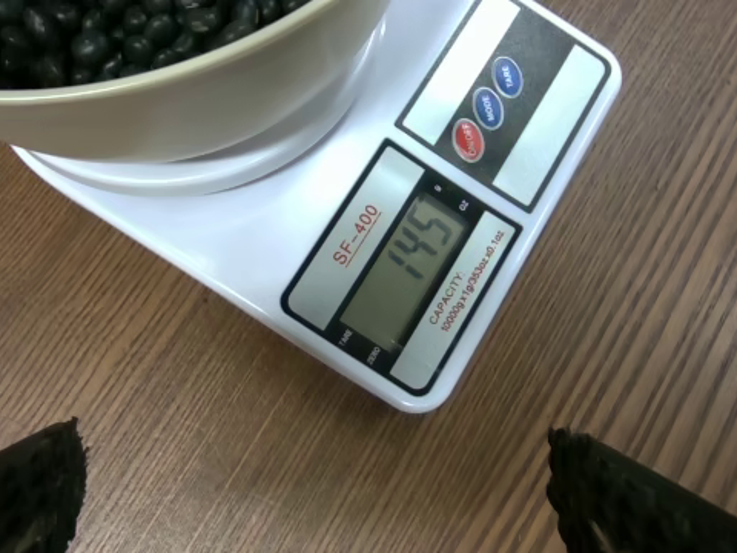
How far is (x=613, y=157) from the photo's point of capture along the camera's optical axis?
20.0 cm

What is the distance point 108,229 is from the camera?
0.589 feet

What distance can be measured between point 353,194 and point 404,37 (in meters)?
0.061

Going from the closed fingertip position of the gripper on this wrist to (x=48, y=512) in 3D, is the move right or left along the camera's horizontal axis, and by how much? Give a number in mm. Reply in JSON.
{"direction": "left", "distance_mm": 46}

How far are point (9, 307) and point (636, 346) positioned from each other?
0.747ft

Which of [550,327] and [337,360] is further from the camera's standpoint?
[550,327]

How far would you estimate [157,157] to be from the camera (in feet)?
0.393

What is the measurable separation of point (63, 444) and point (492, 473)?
0.136 metres

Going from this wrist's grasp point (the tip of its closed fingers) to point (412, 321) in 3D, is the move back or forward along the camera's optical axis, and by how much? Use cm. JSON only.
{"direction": "forward", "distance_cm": 6.8}

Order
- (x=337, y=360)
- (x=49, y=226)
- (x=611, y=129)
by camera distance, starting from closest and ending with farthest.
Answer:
1. (x=337, y=360)
2. (x=49, y=226)
3. (x=611, y=129)

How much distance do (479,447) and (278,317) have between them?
3.27 inches

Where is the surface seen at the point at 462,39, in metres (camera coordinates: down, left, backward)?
(-0.084, -0.033, -0.180)

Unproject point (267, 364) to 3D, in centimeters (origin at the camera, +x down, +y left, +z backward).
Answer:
(3.1, 3.6, -17.4)

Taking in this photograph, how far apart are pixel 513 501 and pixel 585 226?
0.337 ft

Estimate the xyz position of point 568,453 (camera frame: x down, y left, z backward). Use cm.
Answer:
(3.4, -3.8, -9.7)

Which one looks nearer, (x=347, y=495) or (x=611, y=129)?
(x=347, y=495)

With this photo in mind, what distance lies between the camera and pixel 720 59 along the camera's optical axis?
21.3cm

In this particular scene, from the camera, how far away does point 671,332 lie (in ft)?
0.618

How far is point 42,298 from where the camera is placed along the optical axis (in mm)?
173

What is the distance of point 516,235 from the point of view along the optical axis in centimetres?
17.3

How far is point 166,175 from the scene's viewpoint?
14.9 centimetres

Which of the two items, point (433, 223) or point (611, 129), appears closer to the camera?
point (433, 223)

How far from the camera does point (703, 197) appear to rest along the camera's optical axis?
0.200 metres

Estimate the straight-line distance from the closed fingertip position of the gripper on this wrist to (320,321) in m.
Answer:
0.066

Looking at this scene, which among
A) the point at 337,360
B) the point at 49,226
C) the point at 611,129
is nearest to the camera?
the point at 337,360

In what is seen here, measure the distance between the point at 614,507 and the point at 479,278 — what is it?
9.4cm

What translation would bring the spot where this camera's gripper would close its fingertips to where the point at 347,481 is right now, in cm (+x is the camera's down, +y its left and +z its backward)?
(3.6, -0.1, -7.4)
